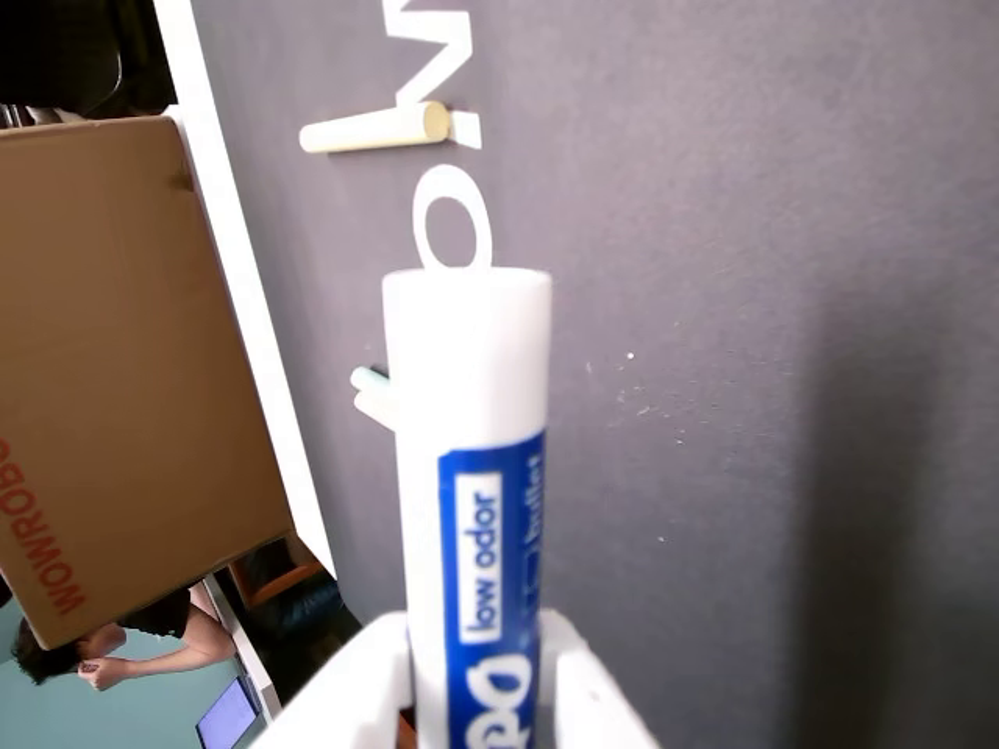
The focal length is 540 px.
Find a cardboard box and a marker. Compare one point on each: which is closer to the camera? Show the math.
Cardboard box: at (125, 361), depth ≈ 44.1 cm
Marker: at (469, 467), depth ≈ 6.6 cm
Compare the depths: 6.6 < 44.1
Closer to the camera: marker
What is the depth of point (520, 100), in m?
0.125
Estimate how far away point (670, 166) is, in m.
0.102
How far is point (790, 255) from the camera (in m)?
0.091
